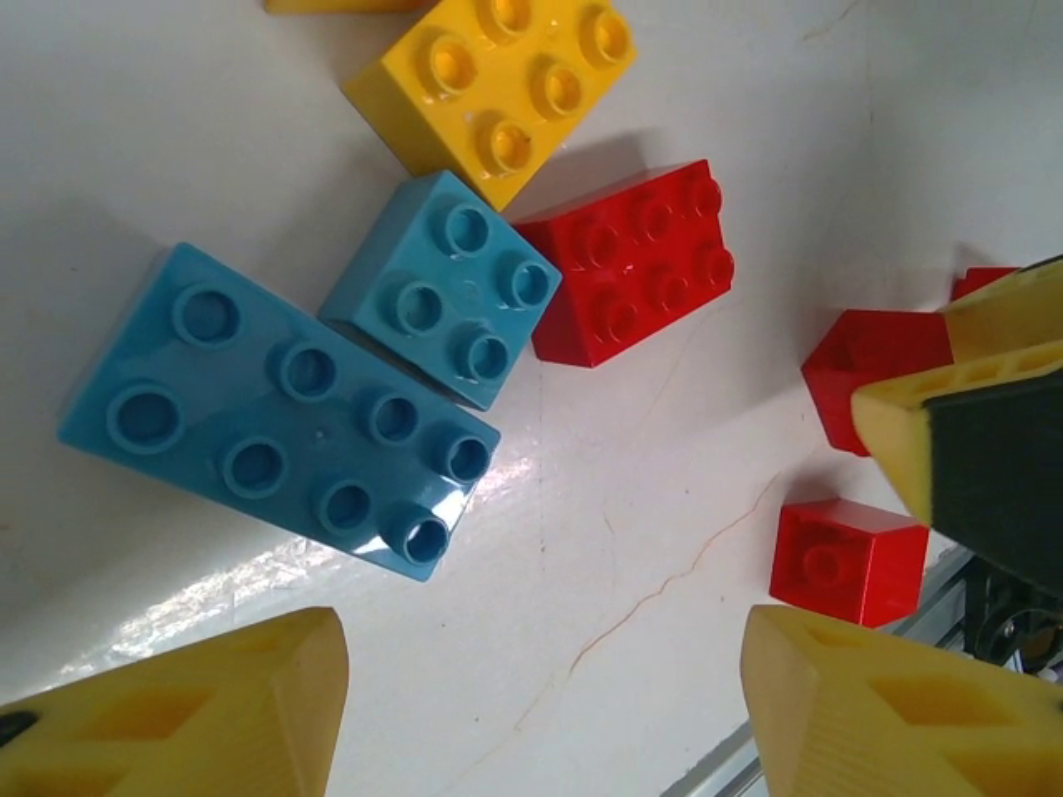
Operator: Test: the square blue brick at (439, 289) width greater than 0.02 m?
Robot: Yes.
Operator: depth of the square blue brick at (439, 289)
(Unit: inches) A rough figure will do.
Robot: 4 in.
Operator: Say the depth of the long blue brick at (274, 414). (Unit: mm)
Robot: 99 mm.
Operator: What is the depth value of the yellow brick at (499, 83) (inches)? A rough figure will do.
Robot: 4 in.
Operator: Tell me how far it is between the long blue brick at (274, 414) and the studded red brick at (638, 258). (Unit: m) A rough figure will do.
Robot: 0.08 m.
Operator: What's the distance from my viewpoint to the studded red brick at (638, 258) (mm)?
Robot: 139 mm.
